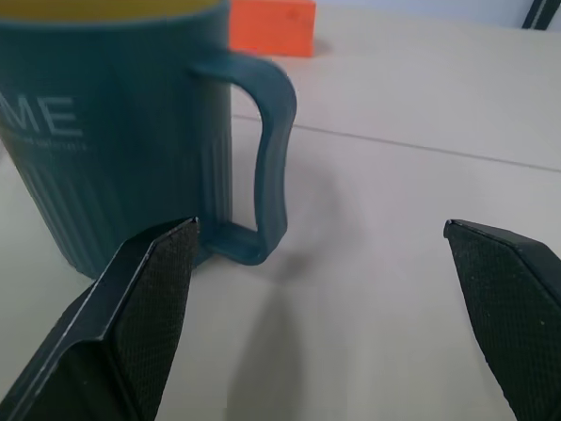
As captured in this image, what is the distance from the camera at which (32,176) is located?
0.363 feet

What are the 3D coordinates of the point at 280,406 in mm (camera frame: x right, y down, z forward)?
(0, 59, 111)

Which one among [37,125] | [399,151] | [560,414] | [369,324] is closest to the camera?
[560,414]

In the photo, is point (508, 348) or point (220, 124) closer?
point (508, 348)

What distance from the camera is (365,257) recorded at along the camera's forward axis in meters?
0.160

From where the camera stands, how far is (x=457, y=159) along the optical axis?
23.6 cm

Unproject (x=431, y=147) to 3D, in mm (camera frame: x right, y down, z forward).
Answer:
(100, -42, 246)

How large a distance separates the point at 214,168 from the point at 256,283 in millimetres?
48

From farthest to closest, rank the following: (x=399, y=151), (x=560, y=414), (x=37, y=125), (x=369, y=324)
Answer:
(x=399, y=151)
(x=369, y=324)
(x=37, y=125)
(x=560, y=414)

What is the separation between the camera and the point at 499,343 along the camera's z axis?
0.246 feet

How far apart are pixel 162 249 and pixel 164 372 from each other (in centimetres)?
2.4

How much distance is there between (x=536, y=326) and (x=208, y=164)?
0.099 meters

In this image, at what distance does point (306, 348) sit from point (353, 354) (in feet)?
0.053

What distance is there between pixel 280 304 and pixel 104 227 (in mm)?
67

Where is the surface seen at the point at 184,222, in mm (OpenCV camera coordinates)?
(-23, 3, 89)

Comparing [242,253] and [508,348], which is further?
[242,253]

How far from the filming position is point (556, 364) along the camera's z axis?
0.197ft

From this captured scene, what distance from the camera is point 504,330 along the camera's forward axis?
0.073m

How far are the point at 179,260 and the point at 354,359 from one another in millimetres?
73

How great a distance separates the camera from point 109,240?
123 millimetres

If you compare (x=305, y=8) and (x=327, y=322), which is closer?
(x=327, y=322)

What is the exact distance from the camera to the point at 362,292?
14.5cm

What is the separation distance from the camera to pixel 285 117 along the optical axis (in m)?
0.115
